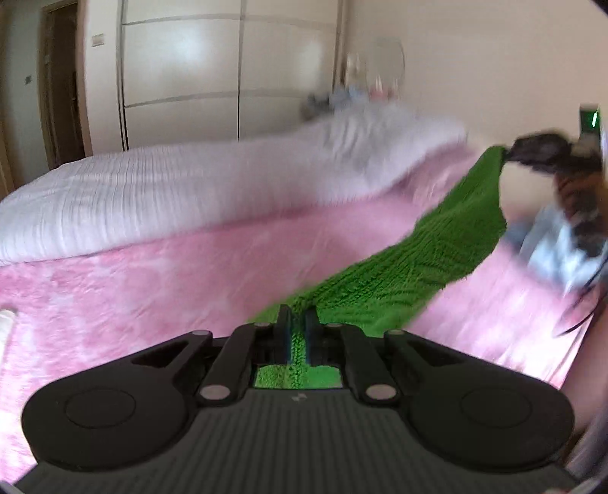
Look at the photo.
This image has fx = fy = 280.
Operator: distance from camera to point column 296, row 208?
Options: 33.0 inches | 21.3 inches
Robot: 33.0 inches
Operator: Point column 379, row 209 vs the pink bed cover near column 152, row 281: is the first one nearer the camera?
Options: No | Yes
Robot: No
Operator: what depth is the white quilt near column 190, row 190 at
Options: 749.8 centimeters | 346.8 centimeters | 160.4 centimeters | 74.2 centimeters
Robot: 74.2 centimeters
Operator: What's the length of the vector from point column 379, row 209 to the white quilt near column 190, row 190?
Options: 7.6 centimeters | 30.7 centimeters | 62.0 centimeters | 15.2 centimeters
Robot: 62.0 centimeters
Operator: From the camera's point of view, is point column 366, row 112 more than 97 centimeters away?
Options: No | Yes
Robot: Yes
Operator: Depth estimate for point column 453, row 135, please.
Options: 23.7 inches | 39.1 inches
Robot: 39.1 inches
